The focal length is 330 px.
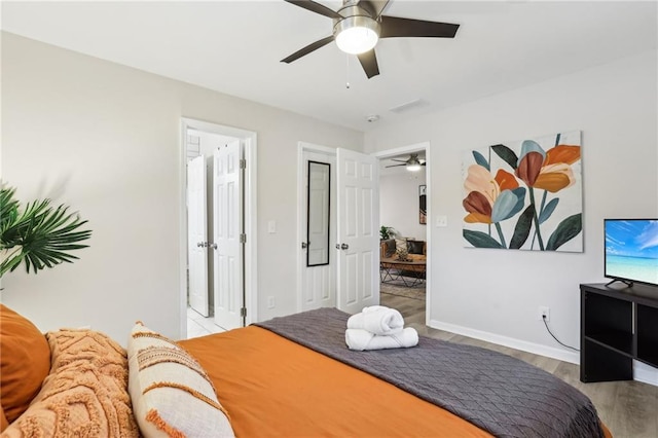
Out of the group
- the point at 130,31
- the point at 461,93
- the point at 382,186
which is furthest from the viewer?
the point at 382,186

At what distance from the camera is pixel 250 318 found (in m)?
3.43

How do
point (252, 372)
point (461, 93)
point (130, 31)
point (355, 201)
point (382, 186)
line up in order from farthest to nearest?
1. point (382, 186)
2. point (355, 201)
3. point (461, 93)
4. point (130, 31)
5. point (252, 372)

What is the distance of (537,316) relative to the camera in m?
3.07

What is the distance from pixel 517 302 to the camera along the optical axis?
3.20 meters

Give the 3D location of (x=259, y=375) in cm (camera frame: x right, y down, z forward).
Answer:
(-28, 63, 131)

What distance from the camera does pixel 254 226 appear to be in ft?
11.4

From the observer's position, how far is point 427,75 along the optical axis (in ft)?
9.52

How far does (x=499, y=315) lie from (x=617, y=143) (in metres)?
1.83

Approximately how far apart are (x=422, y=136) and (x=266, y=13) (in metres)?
2.47

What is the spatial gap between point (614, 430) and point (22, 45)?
4.50 meters

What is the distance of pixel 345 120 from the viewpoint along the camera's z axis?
13.6 ft

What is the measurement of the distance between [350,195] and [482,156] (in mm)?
1490

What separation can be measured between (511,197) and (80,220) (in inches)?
146

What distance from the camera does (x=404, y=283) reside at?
21.1ft

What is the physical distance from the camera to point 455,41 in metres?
2.35

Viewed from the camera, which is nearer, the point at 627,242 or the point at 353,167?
the point at 627,242

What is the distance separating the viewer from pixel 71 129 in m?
2.43

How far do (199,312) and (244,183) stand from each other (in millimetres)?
2017

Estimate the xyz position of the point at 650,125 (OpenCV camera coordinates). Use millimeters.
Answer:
(2464, -714, 2518)

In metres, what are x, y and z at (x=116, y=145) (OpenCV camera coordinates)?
(-1.70, -0.59, 2.62)

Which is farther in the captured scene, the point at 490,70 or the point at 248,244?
the point at 248,244

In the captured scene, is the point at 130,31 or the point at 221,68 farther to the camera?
the point at 221,68
